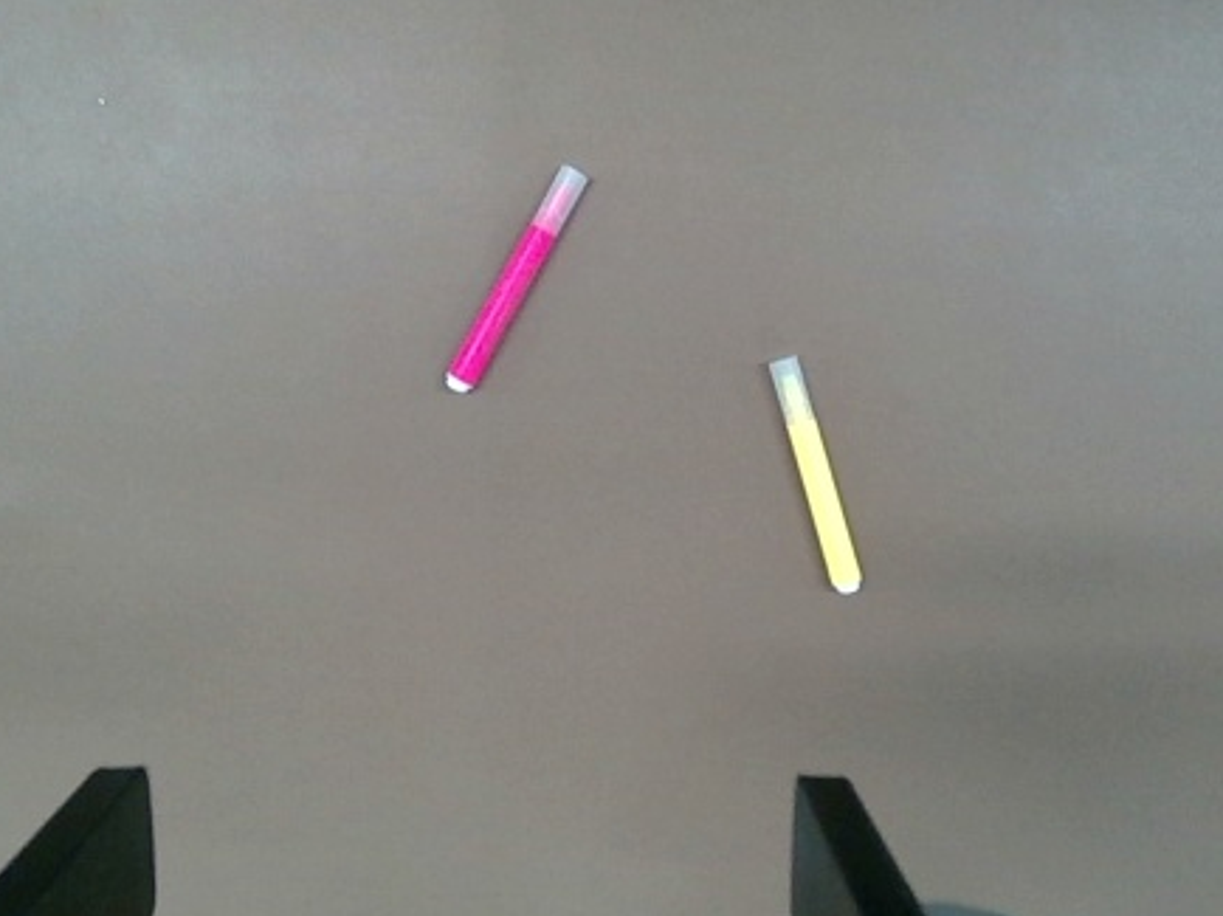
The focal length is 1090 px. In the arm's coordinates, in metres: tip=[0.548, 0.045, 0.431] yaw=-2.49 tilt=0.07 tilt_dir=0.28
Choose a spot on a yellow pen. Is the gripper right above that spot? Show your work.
Yellow pen: pixel (818, 472)
Spot straight below the gripper: (582, 442)
Error right in the picture ≈ 0.125 m
Error up in the picture ≈ -0.015 m
Picture right, in the arm's axes = (cos(yaw), sin(yaw)) = (cos(-2.49), sin(-2.49)) = (-0.795, -0.606)
Picture up, in the arm's axes = (-sin(yaw), cos(yaw)) = (0.606, -0.795)
Move = error right × picture right + error up × picture up = 0.125 × (-0.795, -0.606) + (-0.015) × (0.606, -0.795) = (-0.108, -0.064) m
Target = tip + move = (0.548, 0.045) + (-0.108, -0.064) = (0.440, -0.019) m
Length of the move = √((-0.108)² + (-0.064)²) = 0.126 m
Lined up (within 0.02 m)? 0.126 ≥ 0.02, so no
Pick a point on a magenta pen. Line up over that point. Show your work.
Magenta pen: pixel (514, 280)
Spot straight below the gripper: (582, 442)
Error right in the picture ≈ -0.035 m
Error up in the picture ≈ 0.087 m
Picture right, in the arm's axes = (cos(yaw), sin(yaw)) = (cos(-2.49), sin(-2.49)) = (-0.795, -0.606)
Picture up, in the arm's axes = (-sin(yaw), cos(yaw)) = (0.606, -0.795)
Move = error right × picture right + error up × picture up = -0.035 × (-0.795, -0.606) + 0.087 × (0.606, -0.795) = (0.081, -0.048) m
Target = tip + move = (0.548, 0.045) + (0.081, -0.048) = (0.629, -0.003) m
Length of the move = √(0.081² + (-0.048)²) = 0.094 m
Lined up already (within 0.02 m)? 0.094 ≥ 0.02, so no
